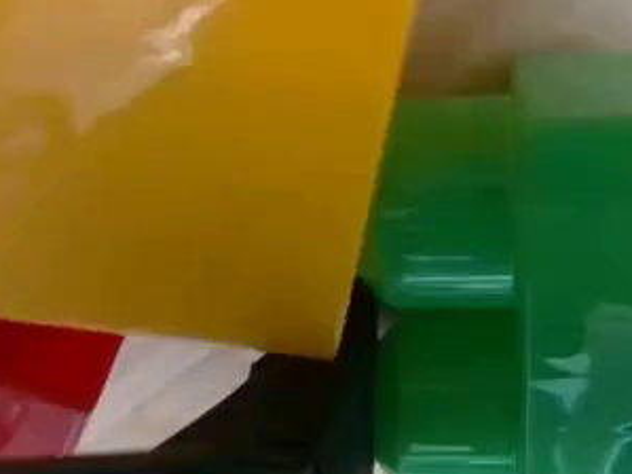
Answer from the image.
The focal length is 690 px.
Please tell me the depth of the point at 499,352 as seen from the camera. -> 3.3 inches.
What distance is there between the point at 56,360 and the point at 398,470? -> 1.7 inches.
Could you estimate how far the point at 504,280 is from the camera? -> 3.0 inches.
